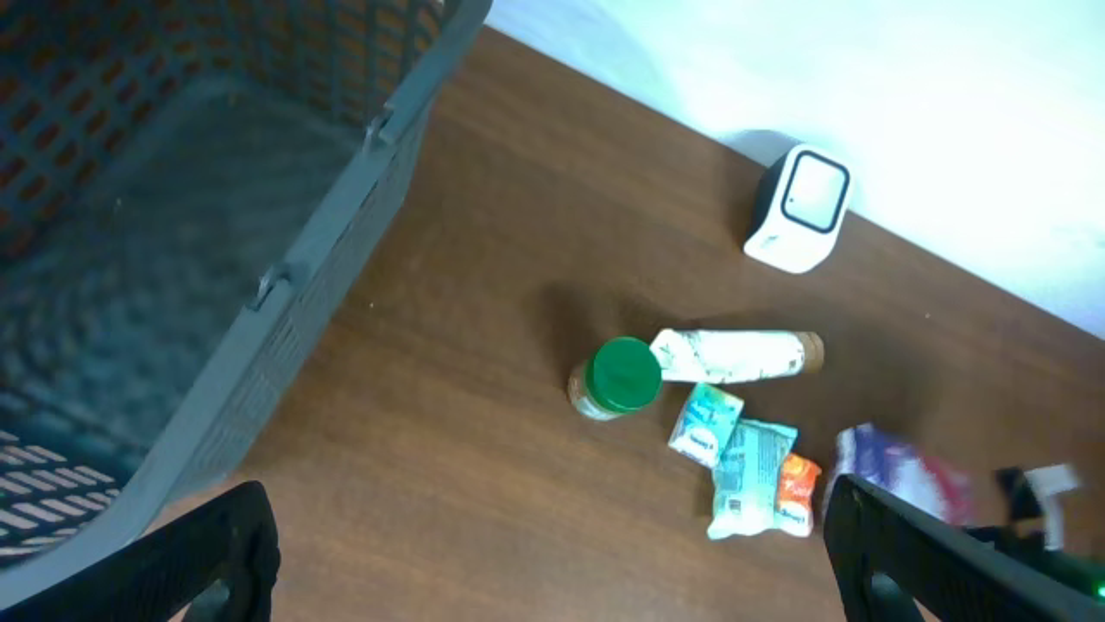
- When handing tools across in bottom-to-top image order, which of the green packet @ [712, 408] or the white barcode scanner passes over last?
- the white barcode scanner
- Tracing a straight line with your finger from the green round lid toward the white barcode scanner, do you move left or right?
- right
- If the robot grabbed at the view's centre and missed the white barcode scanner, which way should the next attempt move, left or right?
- right
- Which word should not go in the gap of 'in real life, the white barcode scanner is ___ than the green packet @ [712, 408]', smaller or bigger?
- smaller
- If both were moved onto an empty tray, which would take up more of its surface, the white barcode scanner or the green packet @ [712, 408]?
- the white barcode scanner
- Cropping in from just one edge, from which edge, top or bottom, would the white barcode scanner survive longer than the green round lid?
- bottom
